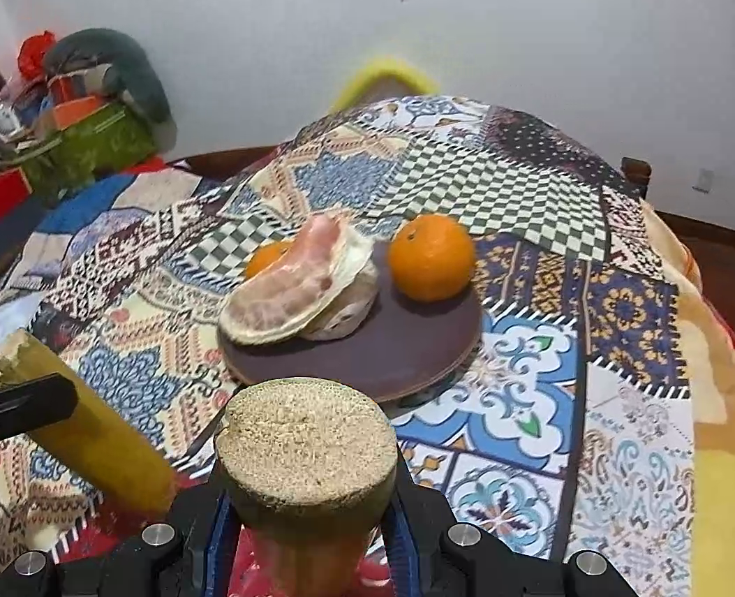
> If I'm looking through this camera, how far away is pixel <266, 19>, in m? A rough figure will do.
Approx. 1.26 meters.
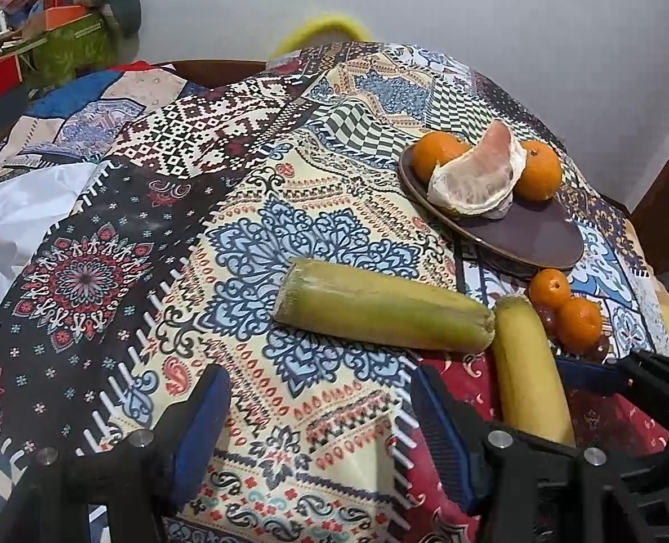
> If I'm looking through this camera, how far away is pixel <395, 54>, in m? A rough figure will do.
Approx. 0.53 meters.
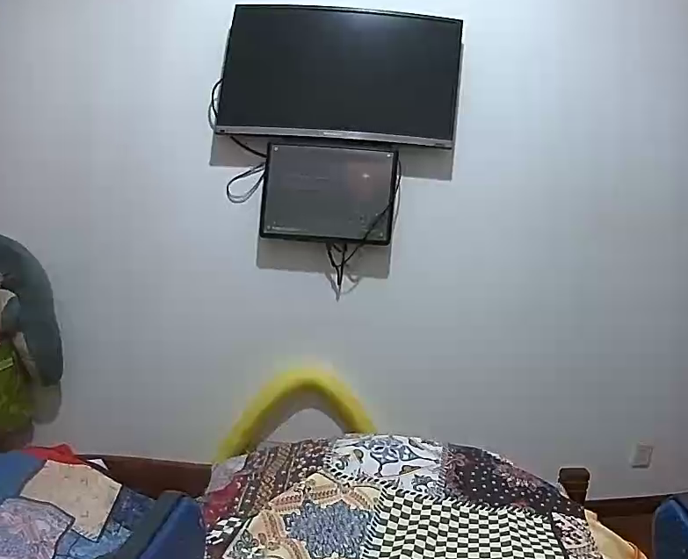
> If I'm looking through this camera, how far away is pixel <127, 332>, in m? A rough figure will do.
Approx. 1.69 meters.
